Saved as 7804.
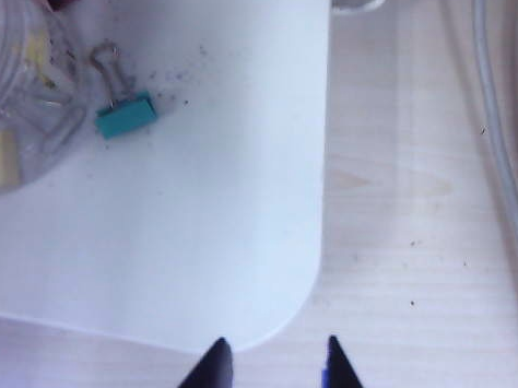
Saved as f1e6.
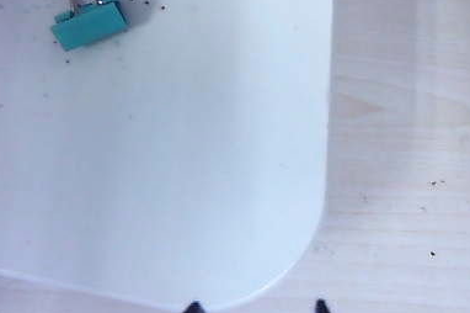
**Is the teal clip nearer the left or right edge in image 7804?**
left

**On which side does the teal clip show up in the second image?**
left

